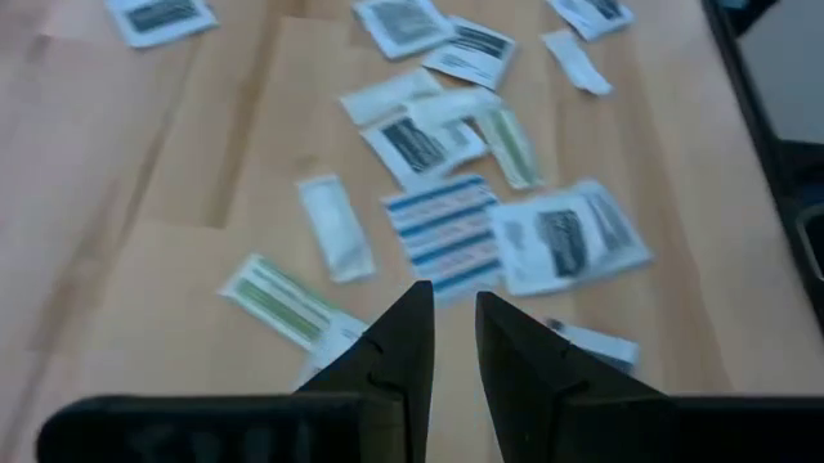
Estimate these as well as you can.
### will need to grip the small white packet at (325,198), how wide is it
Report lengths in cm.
2.1 centimetres

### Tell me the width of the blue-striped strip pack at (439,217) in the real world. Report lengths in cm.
4.7 centimetres

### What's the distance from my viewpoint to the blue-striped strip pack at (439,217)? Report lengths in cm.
22.1 centimetres

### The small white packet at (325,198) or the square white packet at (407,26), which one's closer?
the small white packet

